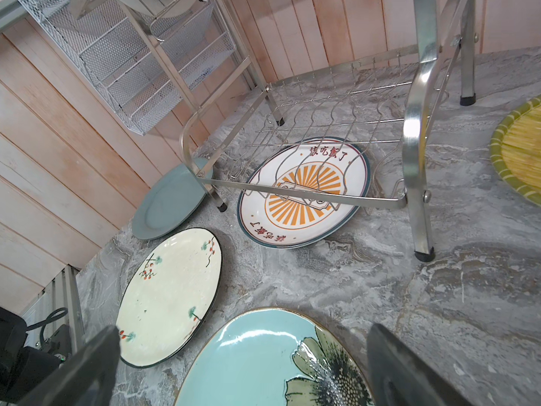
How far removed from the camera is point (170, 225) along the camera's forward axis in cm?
49.5

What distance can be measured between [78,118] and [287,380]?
68.6 centimetres

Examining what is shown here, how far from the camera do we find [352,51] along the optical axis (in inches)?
22.95

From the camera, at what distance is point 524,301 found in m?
0.222

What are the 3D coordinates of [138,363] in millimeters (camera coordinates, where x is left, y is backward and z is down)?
(172, -317, 194)

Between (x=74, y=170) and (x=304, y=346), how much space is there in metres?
0.666

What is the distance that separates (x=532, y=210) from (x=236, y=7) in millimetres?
761

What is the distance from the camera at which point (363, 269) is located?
0.291m

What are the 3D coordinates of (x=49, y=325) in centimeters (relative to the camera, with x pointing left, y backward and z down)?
(43.2, -45.9, 22.4)

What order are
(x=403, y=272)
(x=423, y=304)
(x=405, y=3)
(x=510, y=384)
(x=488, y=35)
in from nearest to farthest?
(x=510, y=384) → (x=423, y=304) → (x=403, y=272) → (x=488, y=35) → (x=405, y=3)

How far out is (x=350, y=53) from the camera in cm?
59.0

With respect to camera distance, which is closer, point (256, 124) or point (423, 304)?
point (423, 304)

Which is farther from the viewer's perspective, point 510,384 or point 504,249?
point 504,249

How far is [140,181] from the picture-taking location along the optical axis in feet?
2.347

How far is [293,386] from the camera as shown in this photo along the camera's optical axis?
0.243m

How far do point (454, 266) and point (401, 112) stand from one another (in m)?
0.255

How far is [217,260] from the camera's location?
37.7 centimetres

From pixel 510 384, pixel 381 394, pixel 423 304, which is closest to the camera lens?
pixel 381 394

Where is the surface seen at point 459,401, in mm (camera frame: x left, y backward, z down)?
(-47, -70, 46)

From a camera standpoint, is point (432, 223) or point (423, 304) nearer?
point (423, 304)

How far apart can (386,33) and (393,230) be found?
16.06 inches

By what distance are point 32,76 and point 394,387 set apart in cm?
76.8

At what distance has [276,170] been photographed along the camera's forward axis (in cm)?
46.3
